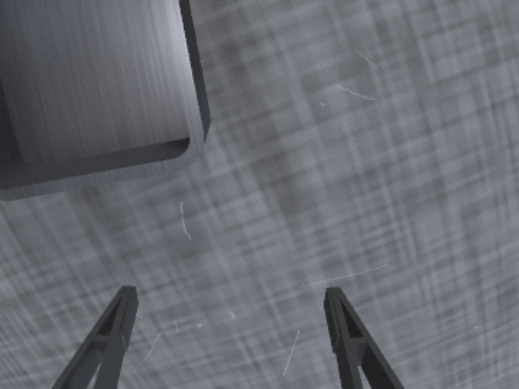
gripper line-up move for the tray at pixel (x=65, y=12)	left: 2.2 in, up: 3.7 in
